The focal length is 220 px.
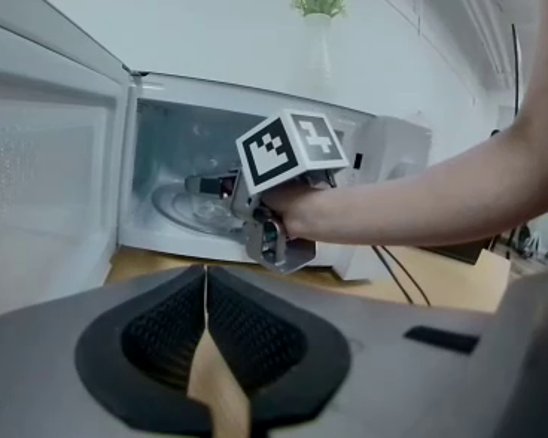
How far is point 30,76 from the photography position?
0.156ft

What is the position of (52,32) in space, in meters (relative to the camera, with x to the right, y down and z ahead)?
(-0.100, -0.084, 0.047)

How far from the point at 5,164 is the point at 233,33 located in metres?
1.081

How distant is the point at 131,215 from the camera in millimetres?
283

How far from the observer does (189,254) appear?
314 millimetres

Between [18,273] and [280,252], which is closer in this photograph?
[18,273]

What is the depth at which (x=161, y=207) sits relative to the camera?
1.137 ft

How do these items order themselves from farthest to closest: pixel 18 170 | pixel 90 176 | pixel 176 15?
pixel 176 15 → pixel 90 176 → pixel 18 170

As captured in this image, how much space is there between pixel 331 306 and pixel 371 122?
29.7cm

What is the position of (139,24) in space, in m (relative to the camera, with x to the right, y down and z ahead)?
(-0.487, -0.747, 0.547)

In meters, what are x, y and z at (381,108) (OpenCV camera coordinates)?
(0.864, -0.778, 1.589)

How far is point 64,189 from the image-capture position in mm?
123

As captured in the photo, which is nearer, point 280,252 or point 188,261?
point 280,252

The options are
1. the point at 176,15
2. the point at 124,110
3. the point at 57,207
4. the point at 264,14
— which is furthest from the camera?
the point at 264,14

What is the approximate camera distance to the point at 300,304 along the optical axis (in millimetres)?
86

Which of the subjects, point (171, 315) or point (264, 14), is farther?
point (264, 14)

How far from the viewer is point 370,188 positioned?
220mm

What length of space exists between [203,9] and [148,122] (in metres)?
0.759

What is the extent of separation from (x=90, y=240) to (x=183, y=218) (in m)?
0.168

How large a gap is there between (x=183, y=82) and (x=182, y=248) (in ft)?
0.737

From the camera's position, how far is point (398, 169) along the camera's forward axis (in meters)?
0.309

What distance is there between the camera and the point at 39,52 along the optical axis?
0.046 meters

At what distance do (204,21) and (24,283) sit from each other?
42.38 inches
